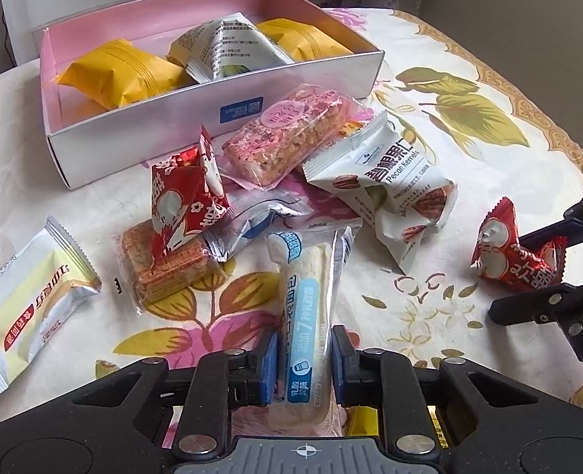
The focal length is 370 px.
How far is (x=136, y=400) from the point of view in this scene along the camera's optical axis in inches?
2.85

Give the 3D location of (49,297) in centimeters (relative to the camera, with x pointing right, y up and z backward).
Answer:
(-12.3, -2.9, -15.7)

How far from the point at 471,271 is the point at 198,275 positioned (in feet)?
0.53

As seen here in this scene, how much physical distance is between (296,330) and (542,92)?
37.78 inches

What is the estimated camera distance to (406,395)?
75mm

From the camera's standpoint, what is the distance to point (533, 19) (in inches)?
25.30

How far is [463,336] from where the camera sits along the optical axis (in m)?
0.18

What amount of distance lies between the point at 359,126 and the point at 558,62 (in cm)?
81.5

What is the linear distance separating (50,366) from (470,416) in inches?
7.21

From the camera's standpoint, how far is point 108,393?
0.08 meters

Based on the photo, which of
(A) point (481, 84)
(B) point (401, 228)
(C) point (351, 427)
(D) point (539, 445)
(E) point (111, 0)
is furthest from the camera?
(E) point (111, 0)

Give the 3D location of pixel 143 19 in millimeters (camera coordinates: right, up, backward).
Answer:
(-155, 224, -315)

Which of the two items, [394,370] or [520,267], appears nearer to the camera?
[394,370]

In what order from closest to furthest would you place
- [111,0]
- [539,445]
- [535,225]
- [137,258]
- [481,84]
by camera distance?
[539,445] < [137,258] < [535,225] < [481,84] < [111,0]

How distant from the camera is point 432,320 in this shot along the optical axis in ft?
0.62

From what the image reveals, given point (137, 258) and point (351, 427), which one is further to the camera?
point (137, 258)

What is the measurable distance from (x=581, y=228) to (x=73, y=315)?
0.30 metres

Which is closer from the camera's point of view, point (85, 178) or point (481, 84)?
point (85, 178)

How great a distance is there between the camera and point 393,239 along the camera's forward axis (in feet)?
0.65

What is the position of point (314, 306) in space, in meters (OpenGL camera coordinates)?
(0.009, -0.026, -0.139)

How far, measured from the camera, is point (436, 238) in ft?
0.73

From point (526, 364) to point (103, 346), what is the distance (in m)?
0.23

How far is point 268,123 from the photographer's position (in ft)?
0.71
